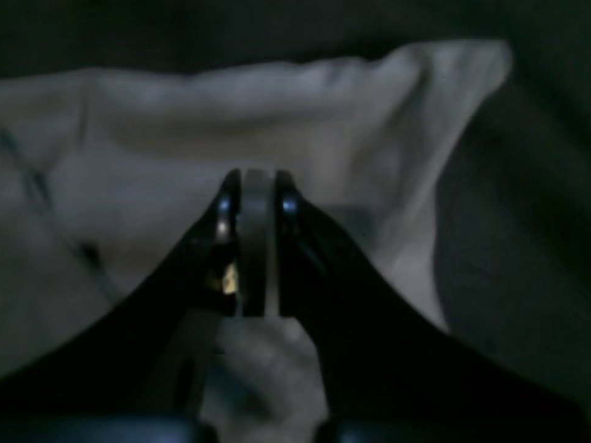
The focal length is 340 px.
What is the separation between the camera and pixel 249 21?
13.9cm

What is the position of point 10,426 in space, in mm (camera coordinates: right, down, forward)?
(-32, 23, 34)

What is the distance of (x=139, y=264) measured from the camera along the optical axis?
147mm

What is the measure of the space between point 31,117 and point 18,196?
1.38 inches

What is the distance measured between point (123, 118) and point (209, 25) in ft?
0.17

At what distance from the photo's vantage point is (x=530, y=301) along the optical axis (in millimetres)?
170

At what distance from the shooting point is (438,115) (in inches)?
5.68

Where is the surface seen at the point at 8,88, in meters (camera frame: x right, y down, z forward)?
(-0.127, -0.059, 0.137)

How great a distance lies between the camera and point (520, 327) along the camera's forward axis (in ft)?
0.57

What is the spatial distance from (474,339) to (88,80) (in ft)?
0.71

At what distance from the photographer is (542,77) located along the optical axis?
14.9 cm

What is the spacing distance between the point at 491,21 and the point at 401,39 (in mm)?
36

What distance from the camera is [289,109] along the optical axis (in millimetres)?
138

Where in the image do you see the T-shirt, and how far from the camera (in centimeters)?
[147, 154], 14.0 centimeters

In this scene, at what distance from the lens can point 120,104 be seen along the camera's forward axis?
5.43 inches
